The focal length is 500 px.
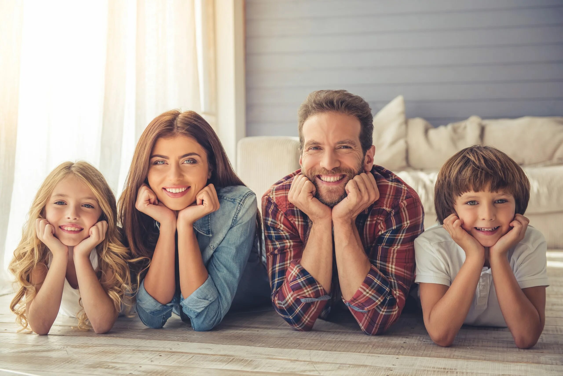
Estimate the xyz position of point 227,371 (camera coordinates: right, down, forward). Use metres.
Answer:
(-0.12, 0.41, 1.13)

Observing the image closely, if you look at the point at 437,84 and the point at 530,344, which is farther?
the point at 437,84

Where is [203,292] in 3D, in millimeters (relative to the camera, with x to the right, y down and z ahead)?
(-222, 297, 1425)

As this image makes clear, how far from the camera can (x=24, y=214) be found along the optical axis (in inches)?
77.7

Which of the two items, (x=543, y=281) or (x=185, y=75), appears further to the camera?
(x=185, y=75)

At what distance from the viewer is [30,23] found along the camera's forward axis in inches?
76.7

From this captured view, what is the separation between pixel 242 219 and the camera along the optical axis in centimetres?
153

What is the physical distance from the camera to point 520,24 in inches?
150

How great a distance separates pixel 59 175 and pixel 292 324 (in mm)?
814

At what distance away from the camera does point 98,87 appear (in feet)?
7.70

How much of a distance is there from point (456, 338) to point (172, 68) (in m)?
2.45

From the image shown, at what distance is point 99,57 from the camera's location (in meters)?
2.34

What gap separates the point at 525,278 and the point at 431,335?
0.28 meters

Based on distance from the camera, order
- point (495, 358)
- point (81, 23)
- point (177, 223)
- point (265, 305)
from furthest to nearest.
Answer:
point (81, 23)
point (265, 305)
point (177, 223)
point (495, 358)

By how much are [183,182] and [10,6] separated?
1.03 meters

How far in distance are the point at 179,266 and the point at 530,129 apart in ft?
9.12

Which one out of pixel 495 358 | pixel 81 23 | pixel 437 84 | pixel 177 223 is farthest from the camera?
pixel 437 84

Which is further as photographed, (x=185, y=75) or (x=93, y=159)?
(x=185, y=75)

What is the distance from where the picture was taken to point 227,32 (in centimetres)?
402

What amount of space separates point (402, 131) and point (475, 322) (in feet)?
7.39

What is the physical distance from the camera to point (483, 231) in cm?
130

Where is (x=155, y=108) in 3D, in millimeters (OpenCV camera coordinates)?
(-733, -463, 2926)

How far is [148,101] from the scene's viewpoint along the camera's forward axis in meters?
2.86
